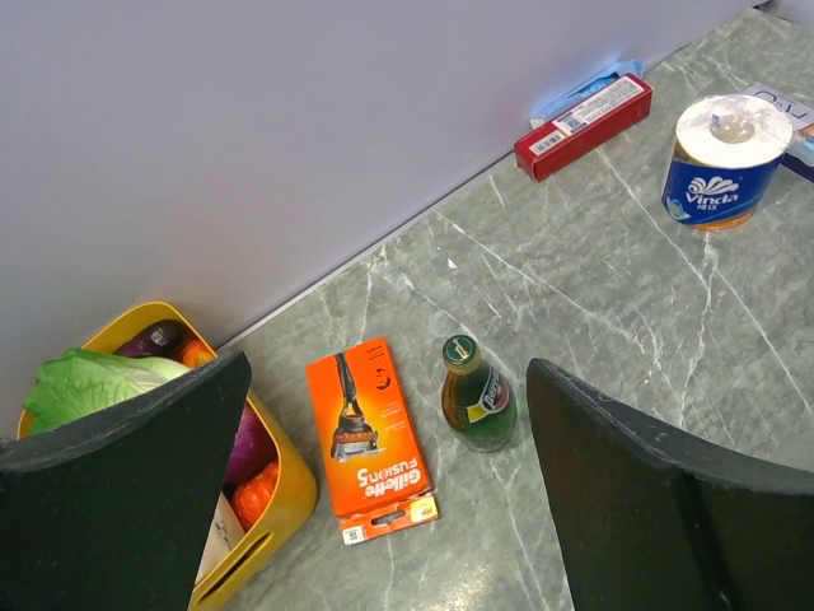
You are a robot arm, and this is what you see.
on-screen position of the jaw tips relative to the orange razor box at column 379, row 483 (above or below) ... above
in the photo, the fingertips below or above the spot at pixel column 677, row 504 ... above
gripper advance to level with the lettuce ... 15.5 cm
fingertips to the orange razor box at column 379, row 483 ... 38.4 cm
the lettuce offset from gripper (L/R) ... left 29.8 cm
